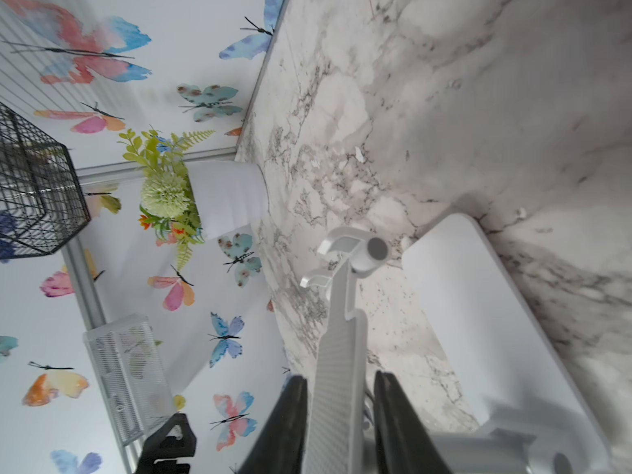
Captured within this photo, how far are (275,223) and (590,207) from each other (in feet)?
1.46

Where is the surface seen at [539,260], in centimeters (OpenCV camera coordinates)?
(9.3, 0.9, 10.8)

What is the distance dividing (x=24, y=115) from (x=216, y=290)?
504 millimetres

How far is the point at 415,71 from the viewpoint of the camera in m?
0.14

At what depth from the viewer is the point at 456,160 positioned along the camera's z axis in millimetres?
133

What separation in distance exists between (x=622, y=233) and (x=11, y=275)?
949 millimetres

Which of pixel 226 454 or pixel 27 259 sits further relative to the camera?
pixel 226 454

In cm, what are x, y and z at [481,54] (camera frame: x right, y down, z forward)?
(6.9, -7.1, 11.0)

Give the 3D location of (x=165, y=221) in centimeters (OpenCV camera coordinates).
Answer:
(-23.7, -2.4, 45.3)

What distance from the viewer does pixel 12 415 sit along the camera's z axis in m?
0.65

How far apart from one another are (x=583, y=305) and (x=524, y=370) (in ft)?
0.14

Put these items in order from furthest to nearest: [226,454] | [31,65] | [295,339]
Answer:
[226,454], [295,339], [31,65]

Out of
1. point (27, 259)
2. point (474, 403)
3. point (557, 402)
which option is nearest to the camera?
point (557, 402)

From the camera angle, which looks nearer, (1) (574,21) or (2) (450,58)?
(1) (574,21)

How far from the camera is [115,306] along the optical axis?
0.71m

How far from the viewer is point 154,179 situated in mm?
403

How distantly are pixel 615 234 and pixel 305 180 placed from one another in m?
0.27

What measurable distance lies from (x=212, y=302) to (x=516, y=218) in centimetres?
79.7

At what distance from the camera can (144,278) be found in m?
0.73

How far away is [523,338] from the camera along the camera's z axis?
0.387ft

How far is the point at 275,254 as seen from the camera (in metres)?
0.57

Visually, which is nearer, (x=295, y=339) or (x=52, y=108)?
(x=52, y=108)

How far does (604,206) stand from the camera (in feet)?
0.28
